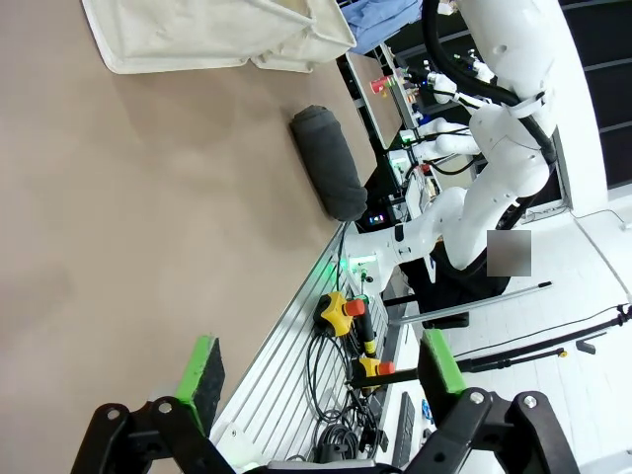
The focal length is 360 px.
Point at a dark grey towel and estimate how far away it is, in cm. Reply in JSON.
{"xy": [317, 132], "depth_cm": 57.4}
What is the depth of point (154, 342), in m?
0.261
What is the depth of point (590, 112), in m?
3.101
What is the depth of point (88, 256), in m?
0.226
